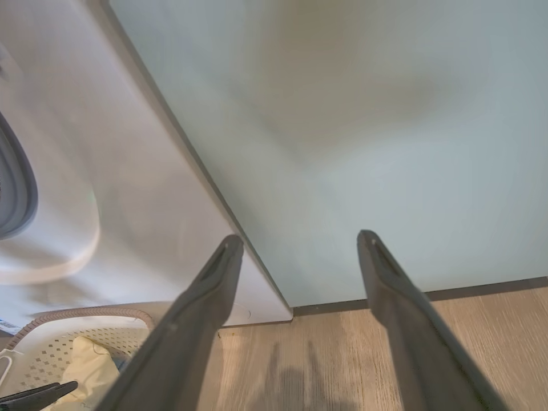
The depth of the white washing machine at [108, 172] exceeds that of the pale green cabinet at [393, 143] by 3.6 cm.
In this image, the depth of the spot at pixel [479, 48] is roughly 15.1 cm.
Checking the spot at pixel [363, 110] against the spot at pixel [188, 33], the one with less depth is the spot at pixel [188, 33].
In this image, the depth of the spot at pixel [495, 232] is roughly 27.0 cm.
